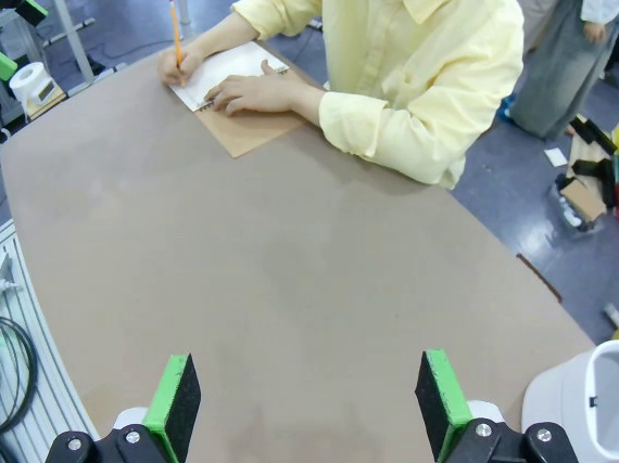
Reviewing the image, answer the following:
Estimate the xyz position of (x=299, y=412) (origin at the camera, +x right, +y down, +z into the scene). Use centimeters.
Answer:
(-1.2, 20.5, 41.5)

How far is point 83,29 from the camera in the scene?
8.144ft

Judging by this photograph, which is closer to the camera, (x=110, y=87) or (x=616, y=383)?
(x=616, y=383)

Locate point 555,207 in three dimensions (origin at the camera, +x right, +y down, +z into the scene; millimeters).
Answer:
(1262, -137, 1753)

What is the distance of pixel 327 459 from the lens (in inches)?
15.25

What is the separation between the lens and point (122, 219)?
540 millimetres

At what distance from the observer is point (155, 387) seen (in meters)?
0.420

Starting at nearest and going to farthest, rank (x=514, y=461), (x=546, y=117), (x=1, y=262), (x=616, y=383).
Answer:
(x=514, y=461) → (x=616, y=383) → (x=1, y=262) → (x=546, y=117)

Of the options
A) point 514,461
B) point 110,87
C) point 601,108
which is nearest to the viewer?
point 514,461

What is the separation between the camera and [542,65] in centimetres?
162.7

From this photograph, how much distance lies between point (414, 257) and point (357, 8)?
1.496 ft

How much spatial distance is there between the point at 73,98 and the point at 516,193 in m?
1.880

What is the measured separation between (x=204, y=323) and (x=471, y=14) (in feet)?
1.860

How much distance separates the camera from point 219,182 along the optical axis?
0.578 meters

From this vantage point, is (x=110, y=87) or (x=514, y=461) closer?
(x=514, y=461)

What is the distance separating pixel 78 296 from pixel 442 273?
1.646 feet

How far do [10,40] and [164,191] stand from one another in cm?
230.8

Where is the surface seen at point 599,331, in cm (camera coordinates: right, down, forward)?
(132.8, 43.8, 141.2)

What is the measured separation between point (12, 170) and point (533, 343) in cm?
91.8

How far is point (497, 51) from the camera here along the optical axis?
488 mm

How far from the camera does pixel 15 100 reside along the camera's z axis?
1730mm

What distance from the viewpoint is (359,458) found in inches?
15.30

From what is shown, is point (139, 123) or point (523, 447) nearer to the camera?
point (523, 447)
